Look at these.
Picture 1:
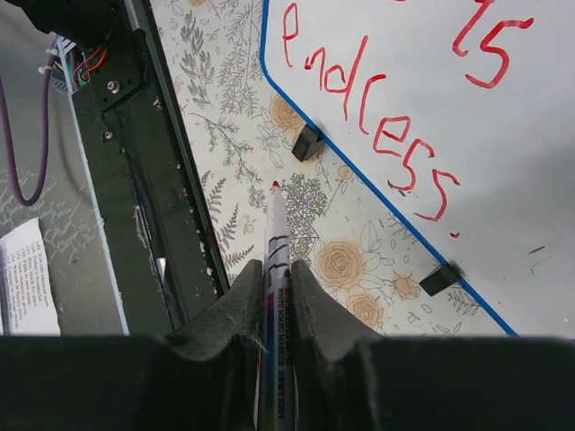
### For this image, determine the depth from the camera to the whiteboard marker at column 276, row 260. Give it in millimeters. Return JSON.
{"result_mm": 146}

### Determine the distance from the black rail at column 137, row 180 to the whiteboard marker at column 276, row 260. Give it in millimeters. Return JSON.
{"result_mm": 322}

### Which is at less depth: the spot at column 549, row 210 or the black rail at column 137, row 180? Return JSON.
{"result": "spot at column 549, row 210"}

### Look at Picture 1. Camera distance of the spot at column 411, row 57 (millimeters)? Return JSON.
{"result_mm": 212}

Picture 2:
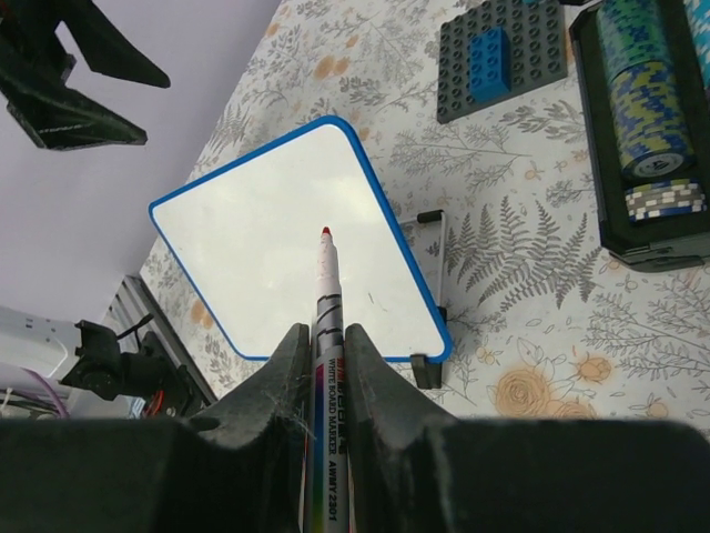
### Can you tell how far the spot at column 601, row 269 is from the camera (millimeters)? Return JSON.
{"result_mm": 362}

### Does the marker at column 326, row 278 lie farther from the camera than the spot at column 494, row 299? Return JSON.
{"result": false}

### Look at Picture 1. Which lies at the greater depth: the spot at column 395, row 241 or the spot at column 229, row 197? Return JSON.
{"result": "spot at column 229, row 197"}

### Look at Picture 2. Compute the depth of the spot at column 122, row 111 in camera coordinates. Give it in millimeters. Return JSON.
{"result_mm": 815}

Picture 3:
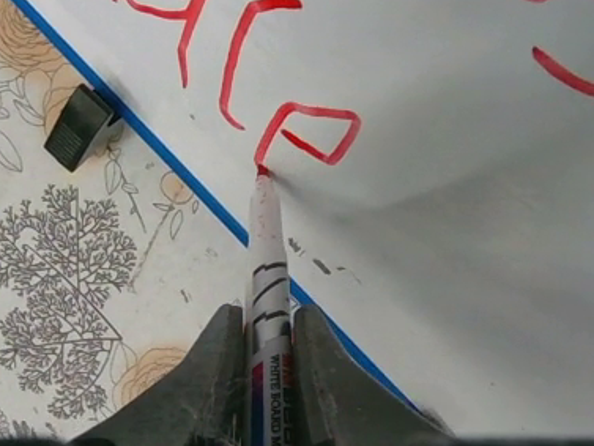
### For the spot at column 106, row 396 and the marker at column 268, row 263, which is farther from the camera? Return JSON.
{"result": "spot at column 106, row 396"}

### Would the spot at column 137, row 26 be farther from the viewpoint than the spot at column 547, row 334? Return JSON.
{"result": true}

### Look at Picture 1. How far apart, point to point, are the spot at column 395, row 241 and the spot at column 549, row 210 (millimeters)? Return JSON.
{"result_mm": 128}

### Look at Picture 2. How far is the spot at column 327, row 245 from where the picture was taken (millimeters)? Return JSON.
{"result_mm": 175}

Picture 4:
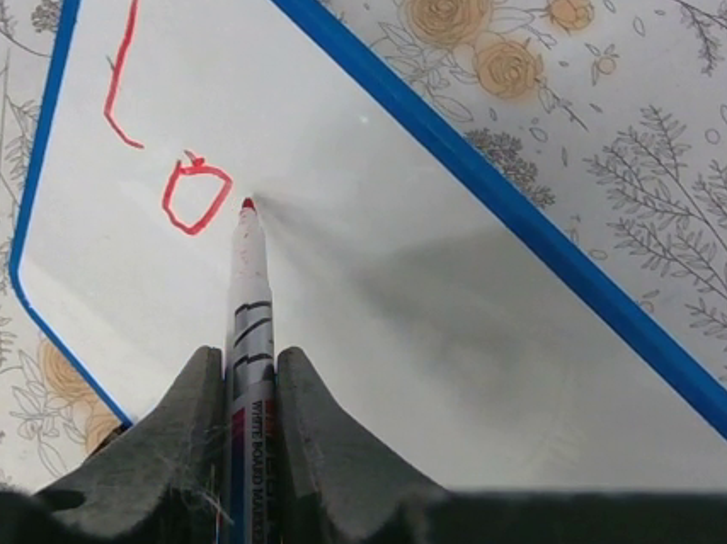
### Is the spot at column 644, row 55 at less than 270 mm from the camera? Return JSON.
{"result": false}

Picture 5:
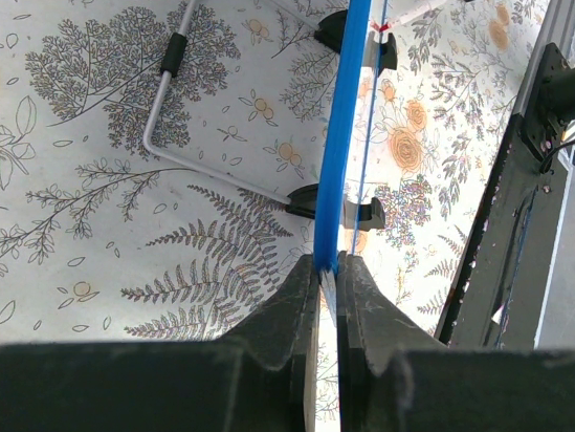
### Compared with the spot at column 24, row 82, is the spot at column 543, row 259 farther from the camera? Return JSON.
{"result": true}

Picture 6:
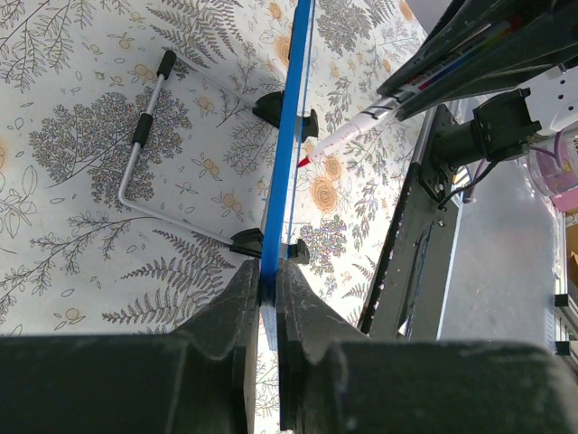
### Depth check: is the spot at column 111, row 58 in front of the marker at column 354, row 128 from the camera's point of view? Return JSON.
{"result": false}

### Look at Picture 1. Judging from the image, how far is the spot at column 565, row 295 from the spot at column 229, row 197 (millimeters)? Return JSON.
{"result_mm": 270}

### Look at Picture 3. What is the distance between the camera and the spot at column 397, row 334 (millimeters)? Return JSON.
{"result_mm": 198}

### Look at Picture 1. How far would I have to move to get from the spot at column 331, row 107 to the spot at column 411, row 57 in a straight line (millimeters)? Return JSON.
{"result_mm": 83}

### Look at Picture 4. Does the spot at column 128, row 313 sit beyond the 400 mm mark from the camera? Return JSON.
{"result": false}

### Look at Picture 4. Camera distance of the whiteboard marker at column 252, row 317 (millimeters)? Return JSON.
{"result_mm": 152}

